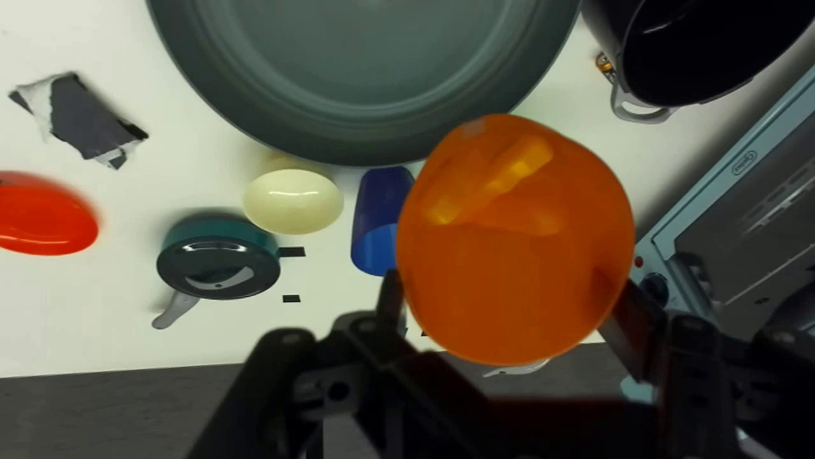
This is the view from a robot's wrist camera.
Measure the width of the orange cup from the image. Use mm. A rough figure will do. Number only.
73
